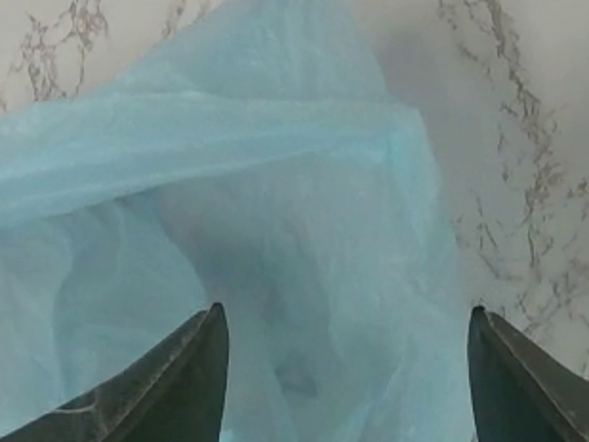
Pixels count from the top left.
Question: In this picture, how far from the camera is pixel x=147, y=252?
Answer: 0.285 m

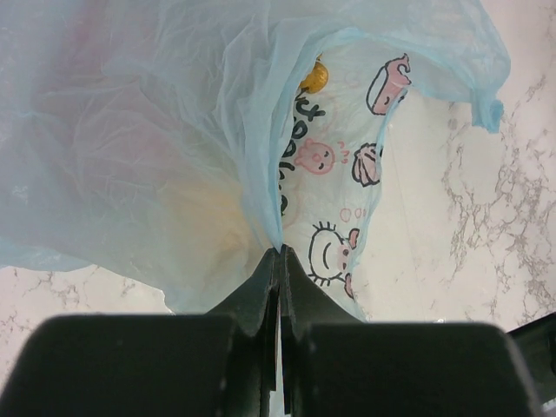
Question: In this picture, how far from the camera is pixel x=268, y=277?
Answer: 0.106 m

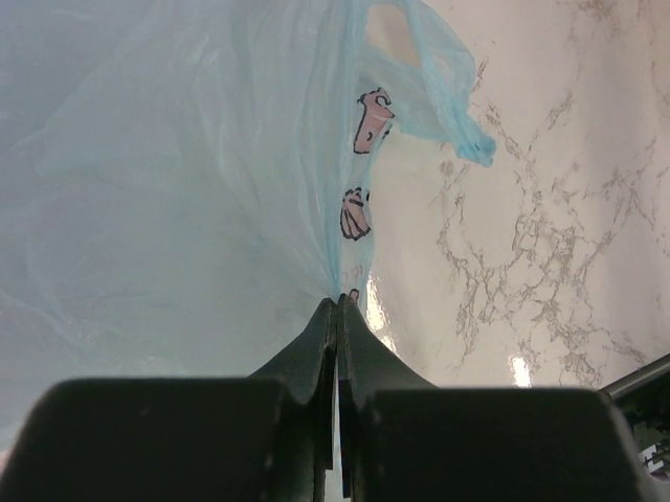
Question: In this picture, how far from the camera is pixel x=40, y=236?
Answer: 0.278 m

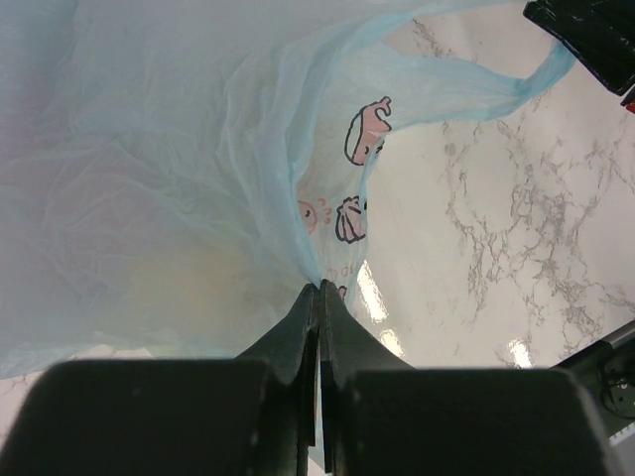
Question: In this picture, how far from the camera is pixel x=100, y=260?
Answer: 0.314 m

